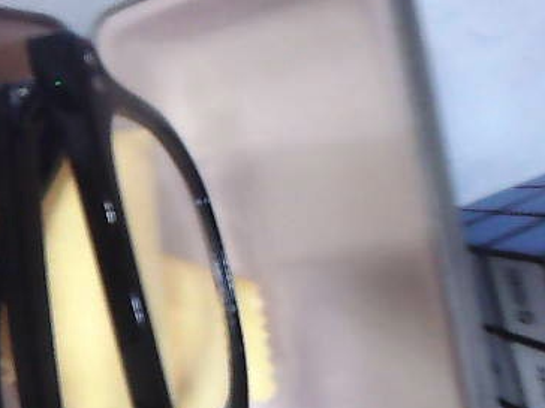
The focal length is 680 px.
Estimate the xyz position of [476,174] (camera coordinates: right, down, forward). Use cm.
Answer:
(5.4, -0.8, 17.9)

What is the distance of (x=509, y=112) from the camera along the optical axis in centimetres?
18.2

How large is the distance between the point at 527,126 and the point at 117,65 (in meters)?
0.108

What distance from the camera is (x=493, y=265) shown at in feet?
0.449

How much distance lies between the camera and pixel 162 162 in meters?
0.141

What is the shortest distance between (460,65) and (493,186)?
3.3cm

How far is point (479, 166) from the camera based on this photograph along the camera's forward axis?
7.06 inches

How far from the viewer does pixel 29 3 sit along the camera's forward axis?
144mm

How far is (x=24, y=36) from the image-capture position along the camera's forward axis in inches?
5.41

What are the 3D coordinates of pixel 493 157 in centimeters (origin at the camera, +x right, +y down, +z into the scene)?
(5.9, -1.2, 18.1)

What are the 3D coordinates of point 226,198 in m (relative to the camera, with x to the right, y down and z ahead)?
(-0.010, -0.001, 0.151)

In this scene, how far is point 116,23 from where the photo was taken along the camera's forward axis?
147 mm

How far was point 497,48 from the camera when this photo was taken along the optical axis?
0.591 ft

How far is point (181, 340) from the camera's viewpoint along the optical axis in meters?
0.137
